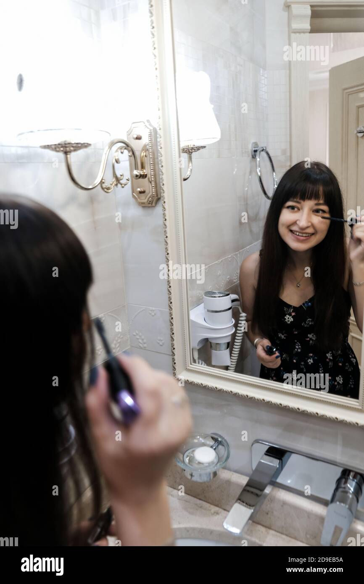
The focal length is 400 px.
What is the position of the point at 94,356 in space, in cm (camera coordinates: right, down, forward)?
(-9, 7, 41)

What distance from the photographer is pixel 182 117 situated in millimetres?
744

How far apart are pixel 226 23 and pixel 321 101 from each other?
23 centimetres

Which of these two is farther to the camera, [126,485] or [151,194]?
[151,194]

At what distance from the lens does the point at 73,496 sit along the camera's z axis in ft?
1.44

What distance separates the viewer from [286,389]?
29.5 inches

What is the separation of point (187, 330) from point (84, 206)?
33 centimetres

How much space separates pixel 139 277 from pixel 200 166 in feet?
0.88

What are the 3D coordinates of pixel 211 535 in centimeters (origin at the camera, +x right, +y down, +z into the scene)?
(6, 46, 77)

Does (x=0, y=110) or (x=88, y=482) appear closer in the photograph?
(x=88, y=482)

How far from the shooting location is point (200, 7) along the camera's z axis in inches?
27.5

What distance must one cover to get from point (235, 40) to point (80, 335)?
57 centimetres

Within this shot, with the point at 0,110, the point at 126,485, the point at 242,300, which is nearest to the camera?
the point at 126,485

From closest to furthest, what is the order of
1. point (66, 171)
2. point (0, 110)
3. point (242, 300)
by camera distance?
point (0, 110) < point (66, 171) < point (242, 300)

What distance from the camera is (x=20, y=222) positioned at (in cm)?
38

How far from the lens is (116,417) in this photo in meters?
0.35

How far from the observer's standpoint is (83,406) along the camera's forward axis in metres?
0.39

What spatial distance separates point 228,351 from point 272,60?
52cm

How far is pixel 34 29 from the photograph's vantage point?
56cm

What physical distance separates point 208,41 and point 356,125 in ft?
1.01

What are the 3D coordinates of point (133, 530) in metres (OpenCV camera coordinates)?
(-0.05, 0.23, 0.38)

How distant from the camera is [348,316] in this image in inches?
26.4

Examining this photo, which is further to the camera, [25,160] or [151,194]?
[151,194]
